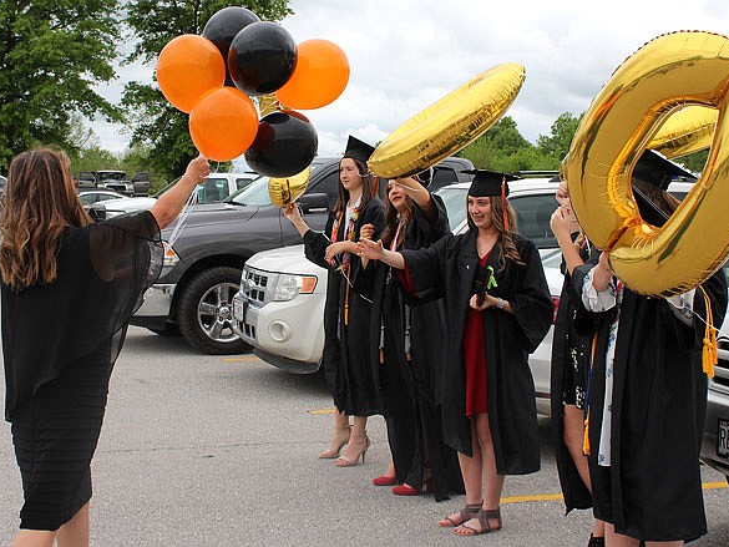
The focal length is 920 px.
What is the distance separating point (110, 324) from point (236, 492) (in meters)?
2.23

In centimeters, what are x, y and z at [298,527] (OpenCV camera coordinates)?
(-34, 132, 478)

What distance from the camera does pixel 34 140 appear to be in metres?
41.2

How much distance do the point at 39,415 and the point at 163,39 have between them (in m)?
23.1

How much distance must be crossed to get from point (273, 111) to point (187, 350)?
19.3 feet

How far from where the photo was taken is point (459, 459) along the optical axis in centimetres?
498

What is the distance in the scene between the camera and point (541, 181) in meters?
7.39

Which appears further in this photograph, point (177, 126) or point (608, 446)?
point (177, 126)

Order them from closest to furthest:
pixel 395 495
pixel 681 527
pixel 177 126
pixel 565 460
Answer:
pixel 681 527, pixel 565 460, pixel 395 495, pixel 177 126

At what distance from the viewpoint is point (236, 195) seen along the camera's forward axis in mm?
10663

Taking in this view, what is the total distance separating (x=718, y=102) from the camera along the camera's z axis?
107 inches

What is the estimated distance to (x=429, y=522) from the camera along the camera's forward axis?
485 centimetres

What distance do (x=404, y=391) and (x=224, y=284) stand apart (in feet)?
14.5

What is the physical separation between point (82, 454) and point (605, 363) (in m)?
1.96

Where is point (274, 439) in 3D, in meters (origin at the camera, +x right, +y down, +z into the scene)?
(-0.63, 1.17, 6.50)

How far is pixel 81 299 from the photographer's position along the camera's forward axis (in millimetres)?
3351

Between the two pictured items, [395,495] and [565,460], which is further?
[395,495]

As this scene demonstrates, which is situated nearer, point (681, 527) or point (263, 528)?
point (681, 527)

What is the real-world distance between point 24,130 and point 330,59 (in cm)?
3884

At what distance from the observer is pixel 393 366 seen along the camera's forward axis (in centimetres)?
537

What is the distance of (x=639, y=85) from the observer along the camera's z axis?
278 cm

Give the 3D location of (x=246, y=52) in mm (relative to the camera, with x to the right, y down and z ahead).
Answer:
(-493, -918, 3834)

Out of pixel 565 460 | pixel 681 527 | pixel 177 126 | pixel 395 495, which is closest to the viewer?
pixel 681 527
